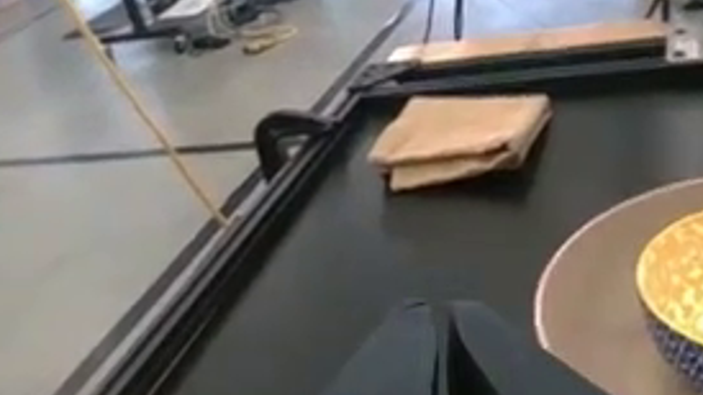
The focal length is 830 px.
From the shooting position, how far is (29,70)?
194.59 inches

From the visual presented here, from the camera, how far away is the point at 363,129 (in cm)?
76.5

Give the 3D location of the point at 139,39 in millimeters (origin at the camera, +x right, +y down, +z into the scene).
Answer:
(-1241, -924, 4897)

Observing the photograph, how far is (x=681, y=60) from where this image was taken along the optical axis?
687 mm

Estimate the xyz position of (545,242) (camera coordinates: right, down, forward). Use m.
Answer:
(0.124, 0.029, 0.529)

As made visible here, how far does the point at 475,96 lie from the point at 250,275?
292 millimetres

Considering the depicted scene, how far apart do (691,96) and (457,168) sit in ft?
0.671

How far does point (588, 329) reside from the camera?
40.1 cm

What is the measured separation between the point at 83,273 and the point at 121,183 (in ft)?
2.000

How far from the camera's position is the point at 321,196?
2.206 ft

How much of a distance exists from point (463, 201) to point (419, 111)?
0.130 metres

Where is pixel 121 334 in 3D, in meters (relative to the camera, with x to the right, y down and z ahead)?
(-0.604, 0.362, 2.196)

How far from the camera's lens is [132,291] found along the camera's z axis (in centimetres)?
237.7

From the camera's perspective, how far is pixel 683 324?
345 mm

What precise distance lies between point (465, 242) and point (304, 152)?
215 millimetres

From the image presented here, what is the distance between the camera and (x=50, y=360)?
2.175m

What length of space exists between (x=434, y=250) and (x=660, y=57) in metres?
0.301

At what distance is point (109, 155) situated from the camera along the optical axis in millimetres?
3389
